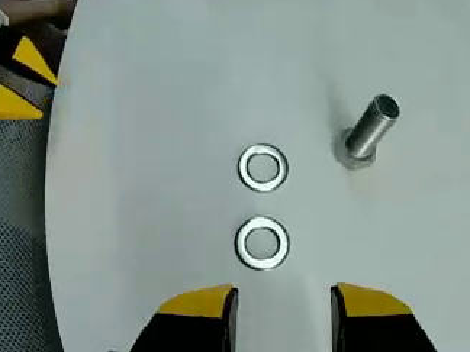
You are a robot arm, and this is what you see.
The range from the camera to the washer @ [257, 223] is 201 millimeters.
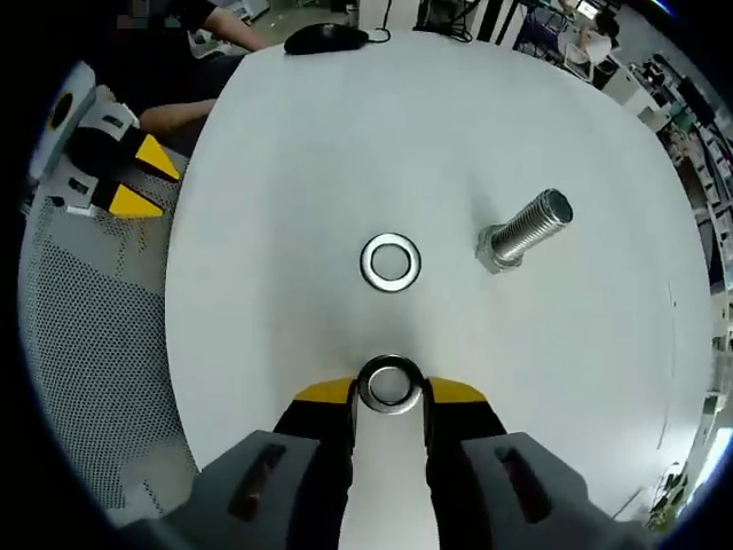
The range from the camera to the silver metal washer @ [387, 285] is 138 millimeters.
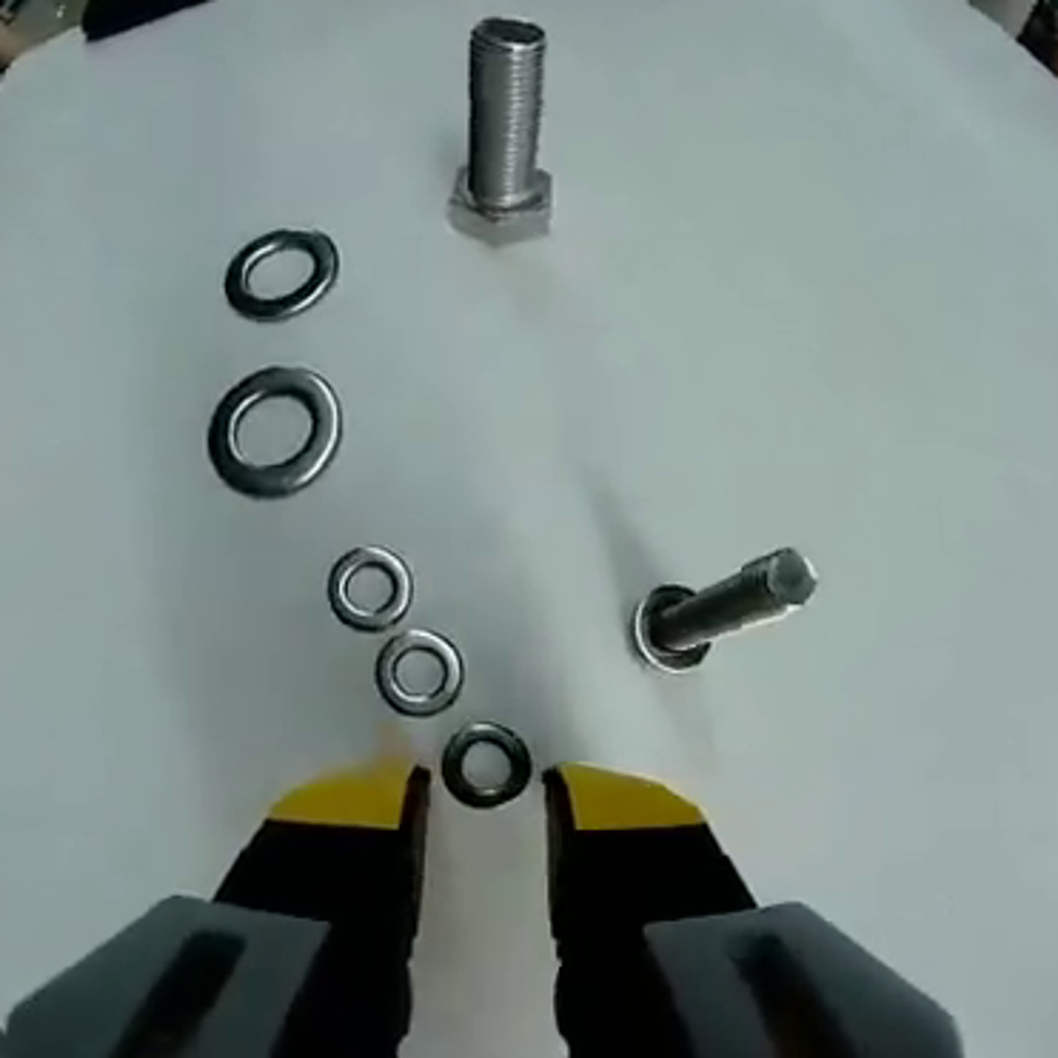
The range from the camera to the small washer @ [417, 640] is 132 millimeters.
